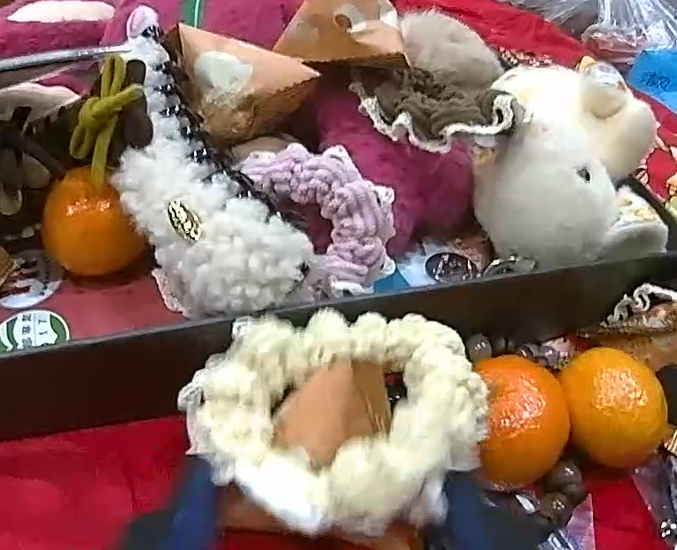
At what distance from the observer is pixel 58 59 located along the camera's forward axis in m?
0.141

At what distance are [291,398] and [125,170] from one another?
0.276 ft

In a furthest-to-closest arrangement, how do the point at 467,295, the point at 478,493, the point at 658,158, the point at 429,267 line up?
the point at 658,158 → the point at 429,267 → the point at 467,295 → the point at 478,493

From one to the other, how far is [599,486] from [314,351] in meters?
0.105

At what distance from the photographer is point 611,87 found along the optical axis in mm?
183

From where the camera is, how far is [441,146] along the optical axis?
0.174m

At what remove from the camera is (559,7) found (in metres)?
0.567

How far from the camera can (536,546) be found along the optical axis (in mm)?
80

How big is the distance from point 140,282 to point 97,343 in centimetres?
5.9

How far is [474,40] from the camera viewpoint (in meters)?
0.240

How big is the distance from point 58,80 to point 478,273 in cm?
19.7

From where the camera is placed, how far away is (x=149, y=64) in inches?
6.70

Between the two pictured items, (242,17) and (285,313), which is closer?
(285,313)

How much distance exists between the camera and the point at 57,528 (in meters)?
0.117

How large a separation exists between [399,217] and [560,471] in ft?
0.307

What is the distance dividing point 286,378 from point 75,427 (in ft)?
0.222

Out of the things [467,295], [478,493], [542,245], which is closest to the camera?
[478,493]

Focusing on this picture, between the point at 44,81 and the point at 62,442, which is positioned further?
the point at 44,81

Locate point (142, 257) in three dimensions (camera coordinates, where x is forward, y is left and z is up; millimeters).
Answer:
(180, 68, 7)

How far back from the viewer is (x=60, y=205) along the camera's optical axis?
154 millimetres

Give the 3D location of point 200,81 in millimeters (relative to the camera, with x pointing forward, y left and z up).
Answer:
(176, 47, 68)

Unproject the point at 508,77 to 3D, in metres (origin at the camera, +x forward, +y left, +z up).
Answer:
(0.220, -0.074, 0.088)

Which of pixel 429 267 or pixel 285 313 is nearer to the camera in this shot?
pixel 285 313
